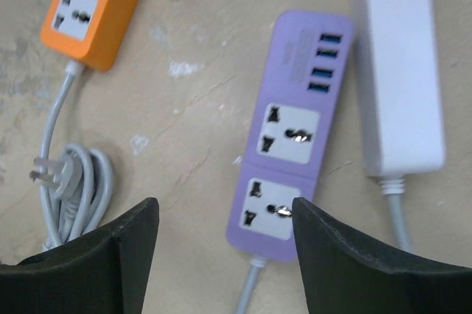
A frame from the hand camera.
<question>Express, in the camera's frame, the shift needed to bring the purple power strip at x=312, y=36 to the location of the universal socket at x=301, y=79: left/right, up/down, forward/back.</question>
<answer>Left: 6 mm, down: 27 mm, forward: 1 mm</answer>
<question>Right or left — which way should the gripper go to line up with the plug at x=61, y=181?</question>
<answer>Left</answer>
<question>Toward the purple power strip, does the plug need to move up or down in the image?</question>
<answer>Up</answer>
